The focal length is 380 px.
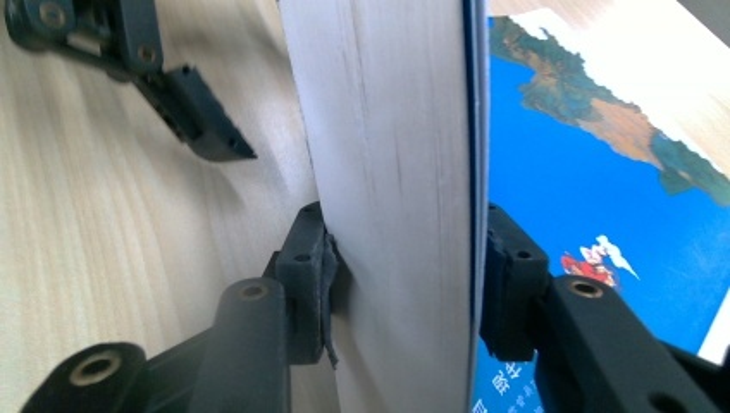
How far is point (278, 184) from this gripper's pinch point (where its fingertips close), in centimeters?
7.4

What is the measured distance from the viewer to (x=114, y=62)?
0.111 m

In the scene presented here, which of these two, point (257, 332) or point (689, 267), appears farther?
point (689, 267)

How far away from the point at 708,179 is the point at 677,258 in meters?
0.087

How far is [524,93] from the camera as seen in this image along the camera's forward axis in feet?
0.813

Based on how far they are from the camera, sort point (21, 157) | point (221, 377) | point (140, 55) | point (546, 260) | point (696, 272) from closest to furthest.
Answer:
point (221, 377) → point (546, 260) → point (140, 55) → point (21, 157) → point (696, 272)

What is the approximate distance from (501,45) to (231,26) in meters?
0.185

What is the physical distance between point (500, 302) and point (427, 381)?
2.4 cm

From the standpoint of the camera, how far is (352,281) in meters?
0.088

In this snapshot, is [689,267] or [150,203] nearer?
[150,203]

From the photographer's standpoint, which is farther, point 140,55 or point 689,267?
point 689,267

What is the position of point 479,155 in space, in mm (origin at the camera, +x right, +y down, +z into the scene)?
(21, -9, 67)

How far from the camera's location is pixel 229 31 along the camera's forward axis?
0.203 metres

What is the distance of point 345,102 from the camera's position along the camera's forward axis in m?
0.076

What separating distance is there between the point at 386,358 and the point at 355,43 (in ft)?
0.225

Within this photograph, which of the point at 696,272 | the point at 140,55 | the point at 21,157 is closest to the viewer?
the point at 140,55

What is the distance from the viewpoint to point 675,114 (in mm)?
282

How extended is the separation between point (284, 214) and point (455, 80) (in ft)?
0.369

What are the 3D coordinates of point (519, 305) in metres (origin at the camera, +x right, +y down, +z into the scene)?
(0.032, 0.020, 0.076)

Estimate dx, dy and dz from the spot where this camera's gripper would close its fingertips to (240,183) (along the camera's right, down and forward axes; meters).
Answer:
(-0.063, -0.016, 0.050)

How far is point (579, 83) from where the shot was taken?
0.269 m

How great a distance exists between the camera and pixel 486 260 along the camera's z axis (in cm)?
8.4

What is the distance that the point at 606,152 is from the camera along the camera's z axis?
23.9 cm

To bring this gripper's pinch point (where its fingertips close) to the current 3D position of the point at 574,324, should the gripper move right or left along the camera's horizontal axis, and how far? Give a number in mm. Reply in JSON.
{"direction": "right", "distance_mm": 25}

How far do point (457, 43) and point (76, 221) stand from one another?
0.145 metres

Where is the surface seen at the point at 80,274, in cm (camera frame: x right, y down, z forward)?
(-9.8, 2.4, 12.8)

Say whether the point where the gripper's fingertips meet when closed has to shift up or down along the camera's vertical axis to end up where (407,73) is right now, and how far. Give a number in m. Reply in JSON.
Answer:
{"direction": "up", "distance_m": 0.030}
